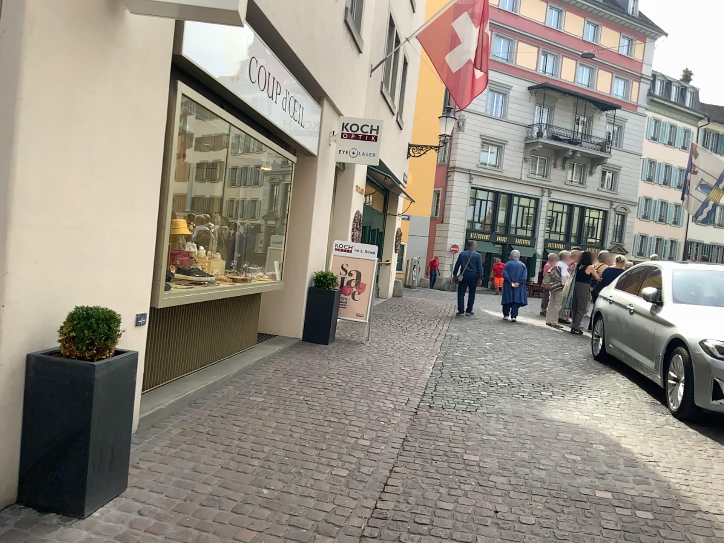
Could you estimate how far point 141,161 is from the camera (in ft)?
11.4

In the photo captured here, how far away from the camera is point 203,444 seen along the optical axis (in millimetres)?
3684

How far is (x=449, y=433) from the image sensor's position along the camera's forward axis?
4.46m

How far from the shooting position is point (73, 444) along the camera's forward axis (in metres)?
2.66

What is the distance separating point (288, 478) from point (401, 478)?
67cm

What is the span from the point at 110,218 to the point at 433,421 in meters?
2.84

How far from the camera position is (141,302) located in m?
3.63

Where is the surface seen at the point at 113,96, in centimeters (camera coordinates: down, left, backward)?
(-91, 127, -313)

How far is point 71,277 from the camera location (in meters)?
2.96

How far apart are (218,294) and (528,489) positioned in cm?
266

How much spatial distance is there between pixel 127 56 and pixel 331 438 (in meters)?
2.67

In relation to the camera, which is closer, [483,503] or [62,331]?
[62,331]

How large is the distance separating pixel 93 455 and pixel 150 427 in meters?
1.21

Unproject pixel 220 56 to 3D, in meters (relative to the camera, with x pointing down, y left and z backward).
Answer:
(-1.65, 1.04, -4.61)

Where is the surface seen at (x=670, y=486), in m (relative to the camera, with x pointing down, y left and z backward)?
(1.29, -1.89, -3.62)

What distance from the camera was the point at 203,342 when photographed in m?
4.91

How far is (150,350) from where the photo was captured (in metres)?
4.30

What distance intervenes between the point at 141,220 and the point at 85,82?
90 cm

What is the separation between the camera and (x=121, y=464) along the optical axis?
293cm

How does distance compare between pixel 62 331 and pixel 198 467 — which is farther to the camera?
pixel 198 467
